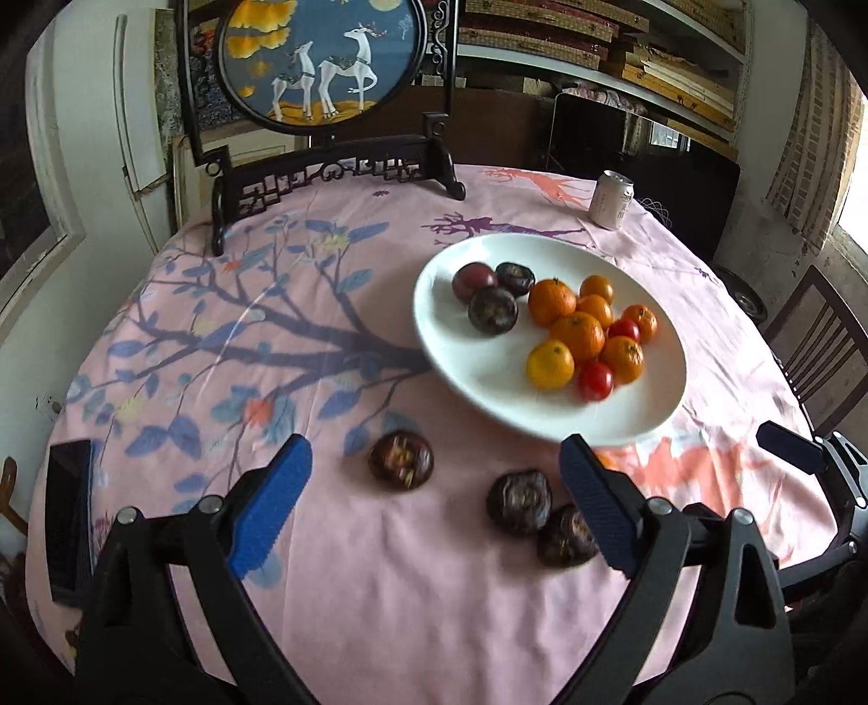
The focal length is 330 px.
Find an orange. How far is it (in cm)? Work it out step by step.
Pixel: (549, 368)
Opposite edges: (530, 380), (570, 353)
Apparent size = sqrt((570 - 530)^2 + (380 - 353)^2) = 48 px
Actual size: about 3.5 cm
Distance from the camera = focal length * actual size / apparent size = 330 * 3.5 / 48 = 24.1 cm
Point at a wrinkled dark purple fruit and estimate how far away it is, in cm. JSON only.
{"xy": [519, 498], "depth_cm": 17.7}
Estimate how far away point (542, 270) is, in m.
0.345
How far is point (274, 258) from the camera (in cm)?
35.9
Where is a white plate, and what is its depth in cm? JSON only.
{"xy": [483, 368], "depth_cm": 25.5}
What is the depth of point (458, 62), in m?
0.932
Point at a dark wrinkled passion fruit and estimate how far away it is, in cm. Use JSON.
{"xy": [565, 544], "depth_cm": 15.5}
